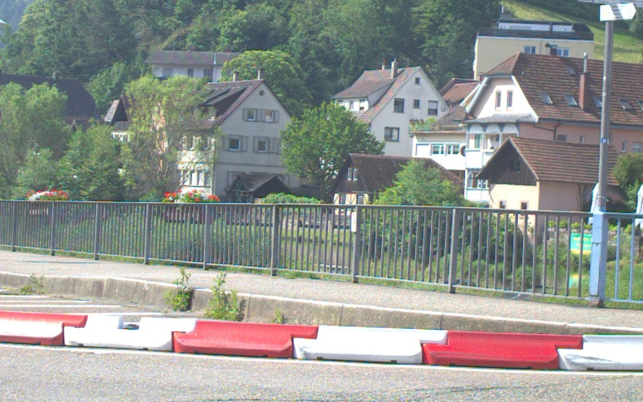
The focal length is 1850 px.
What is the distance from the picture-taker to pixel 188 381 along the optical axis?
40.4ft

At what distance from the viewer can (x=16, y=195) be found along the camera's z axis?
33.2 metres

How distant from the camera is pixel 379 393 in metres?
11.9

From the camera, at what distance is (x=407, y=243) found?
2014cm

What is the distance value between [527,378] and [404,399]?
1.84 metres

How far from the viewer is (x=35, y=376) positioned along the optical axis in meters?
12.4

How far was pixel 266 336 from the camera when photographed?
47.1 feet

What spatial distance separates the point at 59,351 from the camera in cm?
1430

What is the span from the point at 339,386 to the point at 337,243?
31.4ft

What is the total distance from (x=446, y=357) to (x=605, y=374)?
3.92ft

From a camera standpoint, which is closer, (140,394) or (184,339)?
(140,394)

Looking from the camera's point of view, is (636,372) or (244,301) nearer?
(636,372)

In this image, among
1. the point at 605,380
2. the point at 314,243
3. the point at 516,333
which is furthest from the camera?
the point at 314,243

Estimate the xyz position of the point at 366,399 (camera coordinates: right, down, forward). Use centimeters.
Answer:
(28, 123, 1153)

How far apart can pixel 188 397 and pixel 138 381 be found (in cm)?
83

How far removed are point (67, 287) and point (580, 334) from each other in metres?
9.16

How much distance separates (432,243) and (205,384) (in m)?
7.86

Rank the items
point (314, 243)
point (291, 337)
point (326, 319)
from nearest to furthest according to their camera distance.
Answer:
1. point (291, 337)
2. point (326, 319)
3. point (314, 243)

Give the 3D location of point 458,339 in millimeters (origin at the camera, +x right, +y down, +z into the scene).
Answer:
(1032, 1033, 13966)

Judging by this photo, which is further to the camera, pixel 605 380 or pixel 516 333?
pixel 516 333

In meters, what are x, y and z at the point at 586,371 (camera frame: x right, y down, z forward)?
(1.94, 1.25, 13.69)

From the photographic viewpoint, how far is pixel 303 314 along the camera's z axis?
56.2 feet

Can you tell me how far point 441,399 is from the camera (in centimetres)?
1164
